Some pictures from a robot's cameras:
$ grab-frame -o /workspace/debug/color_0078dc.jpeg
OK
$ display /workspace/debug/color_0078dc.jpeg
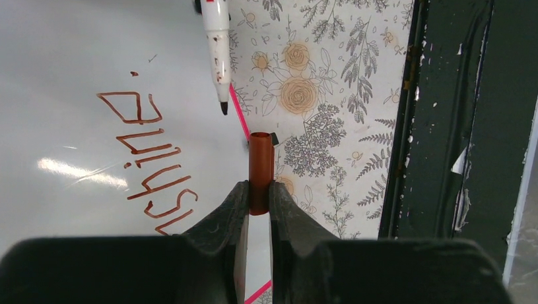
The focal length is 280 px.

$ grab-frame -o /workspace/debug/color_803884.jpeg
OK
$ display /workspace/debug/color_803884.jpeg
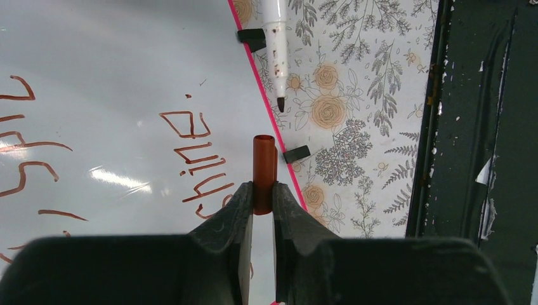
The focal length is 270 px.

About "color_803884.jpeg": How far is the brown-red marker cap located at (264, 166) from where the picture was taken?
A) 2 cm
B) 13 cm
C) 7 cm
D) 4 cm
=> B
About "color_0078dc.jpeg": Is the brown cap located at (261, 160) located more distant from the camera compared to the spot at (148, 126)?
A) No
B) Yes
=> A
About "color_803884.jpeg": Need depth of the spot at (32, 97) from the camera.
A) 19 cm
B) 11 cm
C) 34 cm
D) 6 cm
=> A
